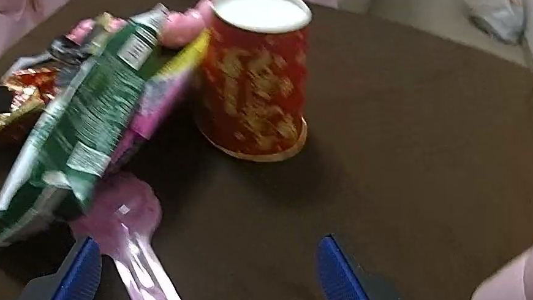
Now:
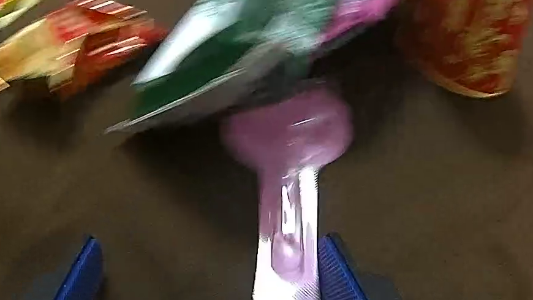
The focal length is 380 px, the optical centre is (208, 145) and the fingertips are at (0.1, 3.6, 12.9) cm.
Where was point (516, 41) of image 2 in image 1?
[290, 110]
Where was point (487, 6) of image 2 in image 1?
[257, 90]
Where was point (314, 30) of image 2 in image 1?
[102, 155]
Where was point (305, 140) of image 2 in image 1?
[130, 224]
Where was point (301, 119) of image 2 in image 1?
[120, 209]
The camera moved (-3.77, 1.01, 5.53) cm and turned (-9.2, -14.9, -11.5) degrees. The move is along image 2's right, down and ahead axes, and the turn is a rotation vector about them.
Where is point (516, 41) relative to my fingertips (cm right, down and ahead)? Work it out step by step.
Match in image 1: (290, 110)
Lens distortion: too large to triangulate
Depth by eye ≈ 12.9 cm
Right of the camera ≈ 14.4 cm
Down from the camera ≈ -4.9 cm
Offset = (right, down, depth) − fingertips = (14.4, -4.9, 12.9) − (0.1, 3.6, 12.9) = (14.3, -8.5, 0.0) cm
If I closed now, would that point be between the fingertips? no
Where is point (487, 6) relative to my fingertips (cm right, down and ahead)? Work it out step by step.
Match in image 1: (257, 90)
Lens distortion: too large to triangulate
Depth by eye ≈ 12.1 cm
Right of the camera ≈ 11.8 cm
Down from the camera ≈ -5.9 cm
Offset = (right, down, depth) − fingertips = (11.8, -5.9, 12.1) − (0.1, 3.6, 12.9) = (11.7, -9.5, -0.8) cm
If I closed now, would that point be between the fingertips? no
